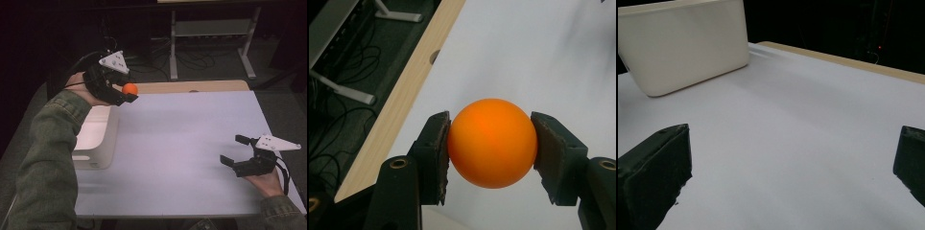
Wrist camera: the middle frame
**Question:** Give me the range from the camera to the ball seen at (491, 143).
A) 6.4 inches B) 3.2 inches
**Answer:** B

**Question:** The spot at (361, 178) and the spot at (313, 111): which one is nearer to the camera?
A) the spot at (313, 111) B) the spot at (361, 178)
**Answer:** B

**Question:** Where along the depth axis is the spot at (561, 175), counting from the camera?
A) 1.5 inches B) 5.2 inches C) 9.7 inches D) 2.8 inches
**Answer:** D

